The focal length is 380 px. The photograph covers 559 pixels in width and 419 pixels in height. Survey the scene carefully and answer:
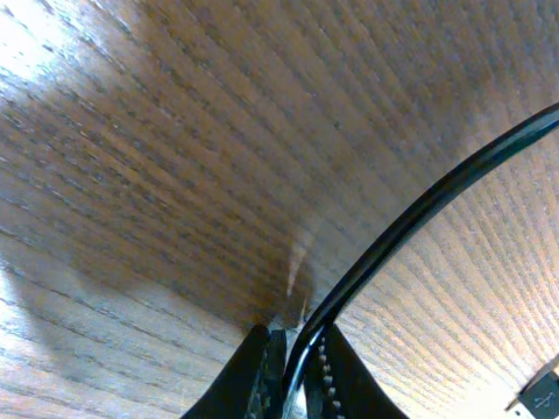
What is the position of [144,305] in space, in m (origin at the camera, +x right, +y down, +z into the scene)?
(-0.027, 0.020, 0.077)

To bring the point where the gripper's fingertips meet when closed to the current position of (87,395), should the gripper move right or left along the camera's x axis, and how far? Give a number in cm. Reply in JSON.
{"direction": "left", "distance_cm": 4.5}

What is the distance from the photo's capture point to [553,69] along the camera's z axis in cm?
7.9

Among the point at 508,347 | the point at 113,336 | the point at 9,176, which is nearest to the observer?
the point at 9,176

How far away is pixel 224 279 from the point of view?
8.1cm

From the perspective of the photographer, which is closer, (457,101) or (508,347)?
(457,101)

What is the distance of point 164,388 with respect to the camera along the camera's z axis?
92 mm

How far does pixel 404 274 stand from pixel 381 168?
1.38 inches

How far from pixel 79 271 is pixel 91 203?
15mm

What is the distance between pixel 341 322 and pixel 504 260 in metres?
0.05

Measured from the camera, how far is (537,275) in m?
0.12

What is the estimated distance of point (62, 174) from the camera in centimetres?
5.9

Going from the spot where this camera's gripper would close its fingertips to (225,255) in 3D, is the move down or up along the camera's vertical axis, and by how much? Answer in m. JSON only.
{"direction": "up", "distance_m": 0.025}

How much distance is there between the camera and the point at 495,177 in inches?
3.56

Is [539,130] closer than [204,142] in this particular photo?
No

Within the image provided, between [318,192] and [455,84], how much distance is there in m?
0.03

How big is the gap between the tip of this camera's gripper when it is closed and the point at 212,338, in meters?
0.02

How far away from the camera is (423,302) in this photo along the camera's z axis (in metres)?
0.11

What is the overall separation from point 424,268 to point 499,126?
0.131 ft

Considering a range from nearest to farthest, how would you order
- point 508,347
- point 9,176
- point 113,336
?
point 9,176, point 113,336, point 508,347

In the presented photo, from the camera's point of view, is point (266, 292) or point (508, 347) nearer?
point (266, 292)

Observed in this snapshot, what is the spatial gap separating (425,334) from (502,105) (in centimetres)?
7.3

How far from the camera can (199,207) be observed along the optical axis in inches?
2.75

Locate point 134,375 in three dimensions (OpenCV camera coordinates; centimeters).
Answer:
(-3.3, 3.8, 8.7)

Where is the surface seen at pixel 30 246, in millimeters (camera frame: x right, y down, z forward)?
(-41, 6, 64)

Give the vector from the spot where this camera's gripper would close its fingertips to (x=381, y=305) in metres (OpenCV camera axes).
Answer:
(0.026, -0.008, 0.007)

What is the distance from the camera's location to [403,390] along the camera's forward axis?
13.4 centimetres
